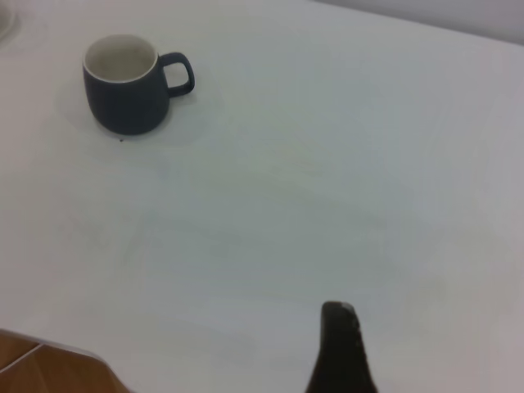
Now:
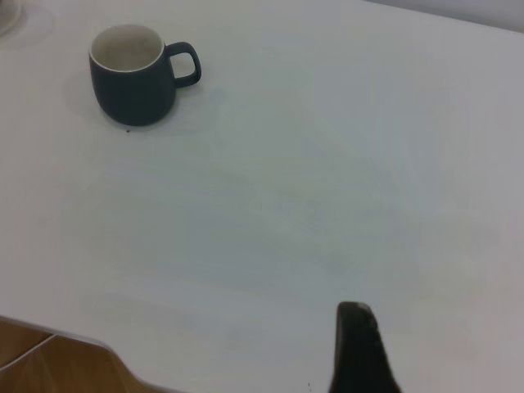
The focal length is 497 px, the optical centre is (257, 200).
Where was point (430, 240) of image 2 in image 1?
[420, 250]
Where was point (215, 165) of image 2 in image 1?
[208, 175]
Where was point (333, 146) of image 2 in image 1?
[325, 156]
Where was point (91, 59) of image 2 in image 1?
[84, 69]
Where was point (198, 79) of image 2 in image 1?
[192, 88]
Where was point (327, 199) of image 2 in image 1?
[318, 209]
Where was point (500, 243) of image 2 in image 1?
[489, 254]
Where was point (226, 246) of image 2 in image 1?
[218, 255]
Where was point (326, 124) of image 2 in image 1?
[318, 134]
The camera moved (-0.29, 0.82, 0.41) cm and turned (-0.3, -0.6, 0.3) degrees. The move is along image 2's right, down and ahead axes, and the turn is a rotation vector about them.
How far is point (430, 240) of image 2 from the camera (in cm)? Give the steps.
In image 1: (420, 250)
Lens distortion: small
Without the rotation = (420, 250) rotated by (0.3, 0.6, -0.3) degrees = (426, 247)
Disparity in y = 247 - 240 = 7 px, too small to triangulate
Estimated depth: about 53.1 cm
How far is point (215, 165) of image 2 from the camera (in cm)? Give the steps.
In image 1: (208, 175)
Lens distortion: small
Without the rotation = (208, 175) rotated by (0.3, 0.6, -0.3) degrees = (213, 173)
Disparity in y = 173 - 165 = 8 px, too small to triangulate
Estimated depth: about 57.0 cm
